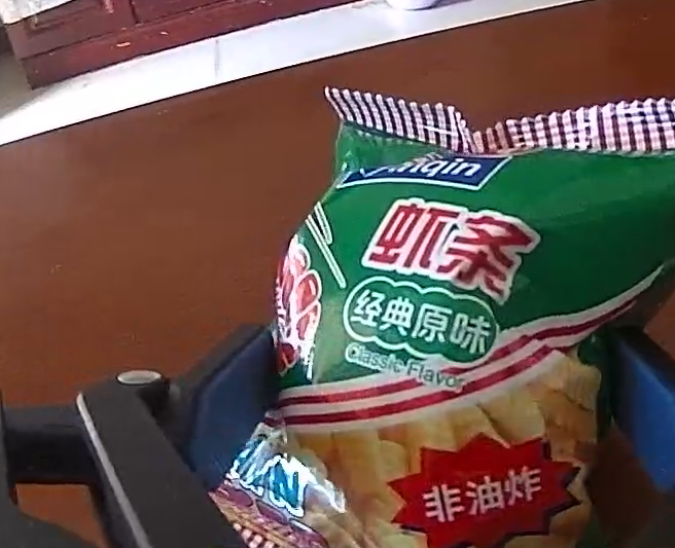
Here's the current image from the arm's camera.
Question: Point to a green shrimp-chip bag, then give the depth in inches.
Answer: (496, 300), 4.5 inches

Question: How much extra depth does the spot at (216, 329) have over the spot at (394, 509)?
Answer: Approx. 5.3 inches

Question: Which of the spot at (152, 478) and the spot at (170, 314) is at the greater distance from the camera?
Answer: The spot at (170, 314)

